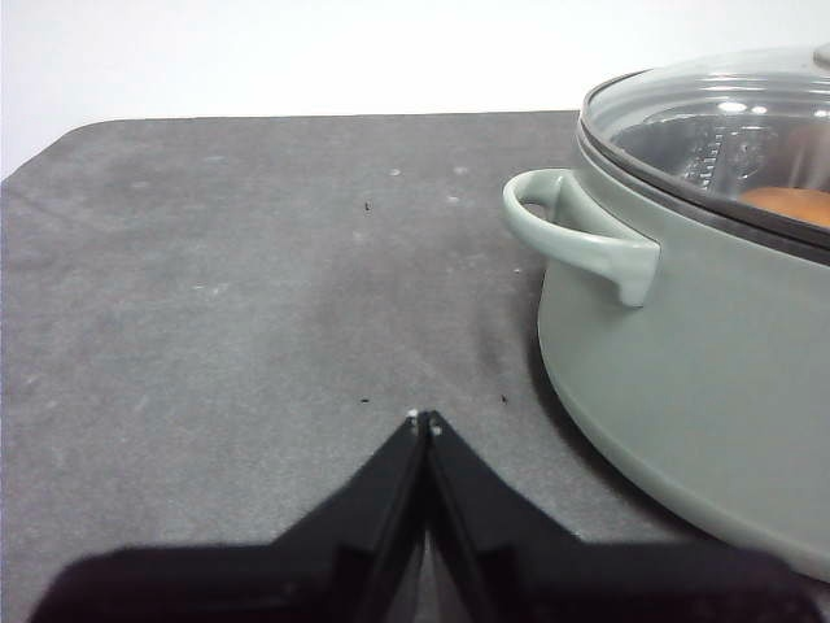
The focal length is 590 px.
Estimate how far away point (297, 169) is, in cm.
57.2
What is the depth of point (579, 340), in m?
0.251
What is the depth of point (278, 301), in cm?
37.8
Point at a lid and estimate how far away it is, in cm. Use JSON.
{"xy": [728, 133], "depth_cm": 31.4}
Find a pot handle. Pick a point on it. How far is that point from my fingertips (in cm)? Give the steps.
Where the fingertips would meet: at (424, 431), depth ≈ 13.3 cm
Pot handle: at (624, 256), depth ≈ 19.7 cm
Ahead = object depth − fingertip depth = 19.7 − 13.3 = 6.4 cm
Right of the fingertips ≈ 6.7 cm
Down from the fingertips ≈ -4.6 cm
Straight-line distance = √(ahead² + right² + down²) = √(6.4² + 6.7² + (-4.6)²) = 10.3 cm
